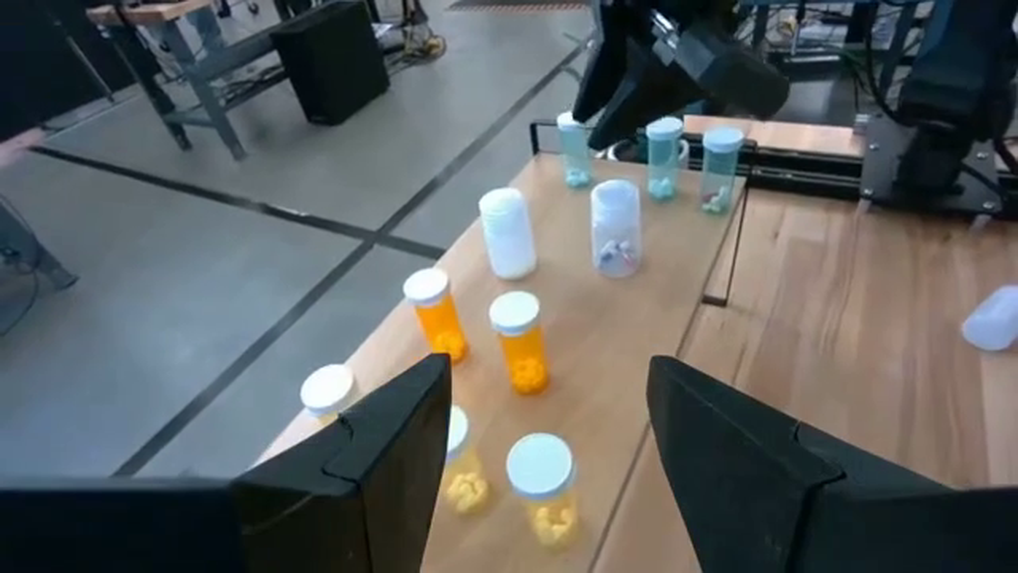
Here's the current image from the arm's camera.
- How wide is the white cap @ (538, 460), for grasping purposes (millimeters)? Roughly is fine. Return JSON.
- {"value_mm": 26}
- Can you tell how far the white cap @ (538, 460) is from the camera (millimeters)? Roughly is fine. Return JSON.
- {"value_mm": 202}
